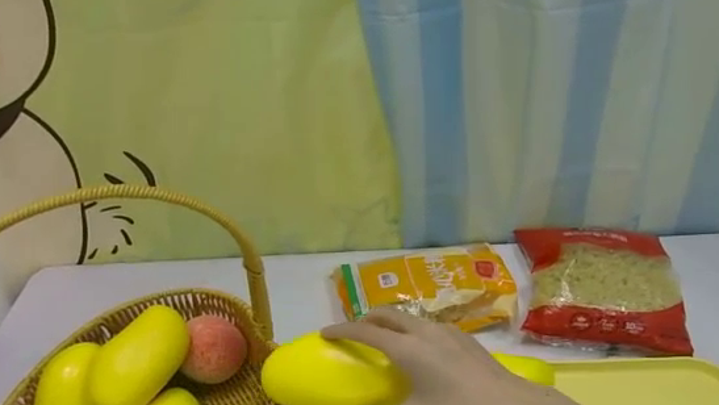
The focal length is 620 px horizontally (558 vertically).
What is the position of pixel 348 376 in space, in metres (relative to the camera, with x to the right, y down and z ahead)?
(-0.008, 0.135, 0.416)

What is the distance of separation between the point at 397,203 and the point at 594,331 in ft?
0.94

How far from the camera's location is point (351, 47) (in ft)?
2.12

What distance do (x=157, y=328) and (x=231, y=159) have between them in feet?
0.84

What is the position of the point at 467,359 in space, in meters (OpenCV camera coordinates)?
(0.067, 0.108, 0.370)

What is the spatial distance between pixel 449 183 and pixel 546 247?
14.4 centimetres

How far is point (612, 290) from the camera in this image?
0.65m

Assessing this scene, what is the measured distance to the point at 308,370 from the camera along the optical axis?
16.75 inches

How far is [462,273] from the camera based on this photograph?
2.239 feet

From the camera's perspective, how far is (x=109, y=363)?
0.52 metres

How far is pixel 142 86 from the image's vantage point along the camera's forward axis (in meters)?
0.68

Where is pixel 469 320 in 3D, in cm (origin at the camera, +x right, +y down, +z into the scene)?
(12.2, 14.6, 66.7)

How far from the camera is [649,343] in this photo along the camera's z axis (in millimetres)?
605

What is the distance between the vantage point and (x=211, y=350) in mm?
571

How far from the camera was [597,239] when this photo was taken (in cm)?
70.9
